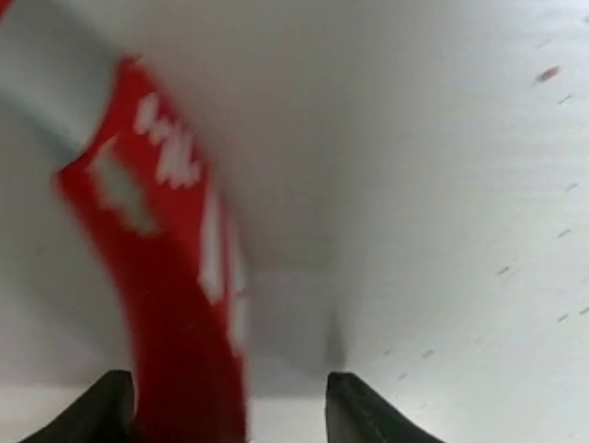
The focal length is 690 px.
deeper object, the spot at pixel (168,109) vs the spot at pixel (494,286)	spot at pixel (494,286)
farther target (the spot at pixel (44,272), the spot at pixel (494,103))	spot at pixel (44,272)
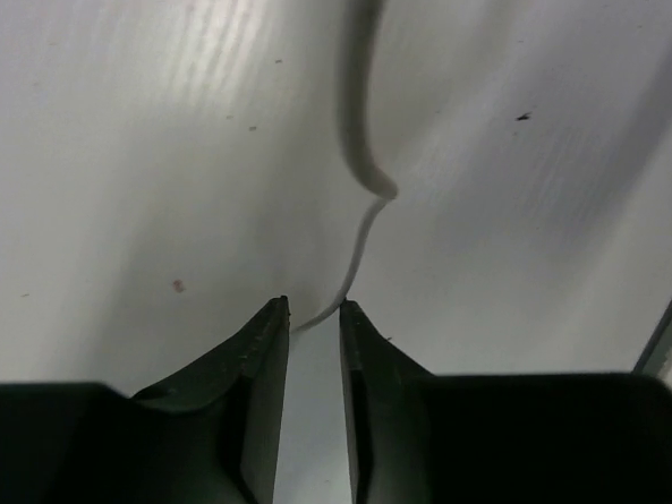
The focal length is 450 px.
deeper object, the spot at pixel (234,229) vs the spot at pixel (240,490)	spot at pixel (234,229)
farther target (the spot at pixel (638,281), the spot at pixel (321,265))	spot at pixel (638,281)
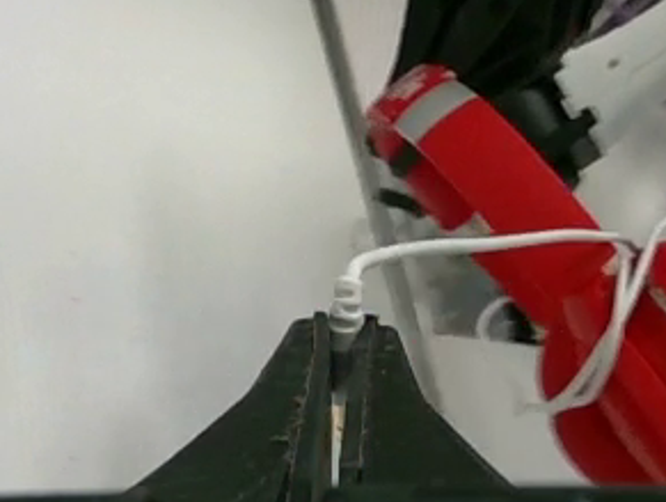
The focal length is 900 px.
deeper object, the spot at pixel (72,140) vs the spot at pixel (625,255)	spot at pixel (72,140)
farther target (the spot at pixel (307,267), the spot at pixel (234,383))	spot at pixel (307,267)
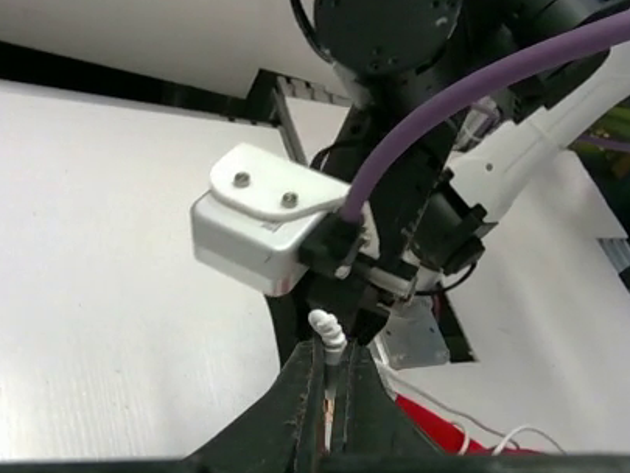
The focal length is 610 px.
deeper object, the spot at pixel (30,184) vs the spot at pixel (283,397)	spot at pixel (30,184)
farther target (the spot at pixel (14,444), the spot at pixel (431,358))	spot at pixel (431,358)
